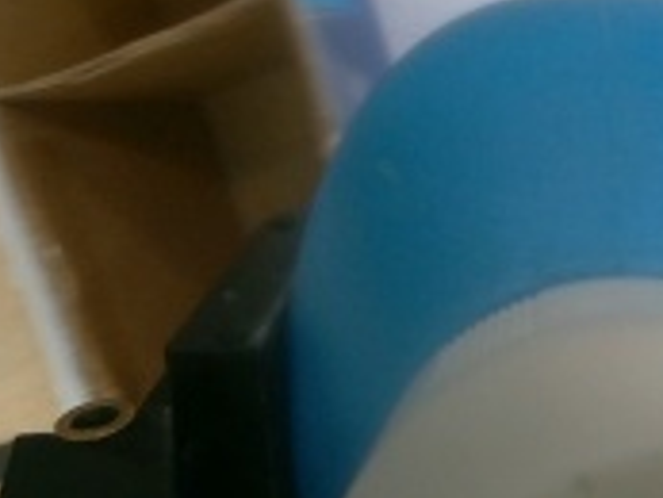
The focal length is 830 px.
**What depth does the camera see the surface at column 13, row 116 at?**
272 mm

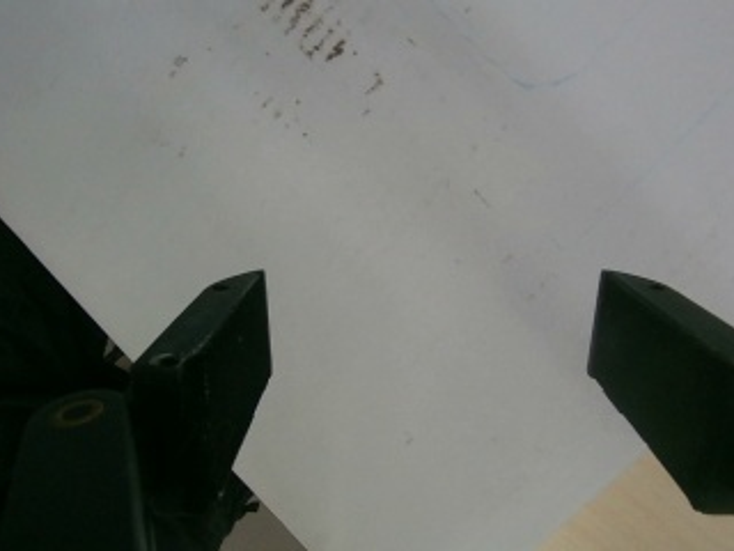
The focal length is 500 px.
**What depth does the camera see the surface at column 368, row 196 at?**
313 mm

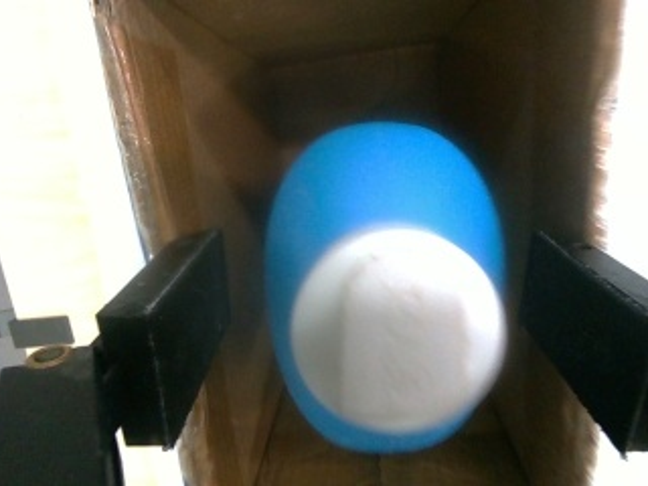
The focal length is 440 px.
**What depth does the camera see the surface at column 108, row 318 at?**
65 mm

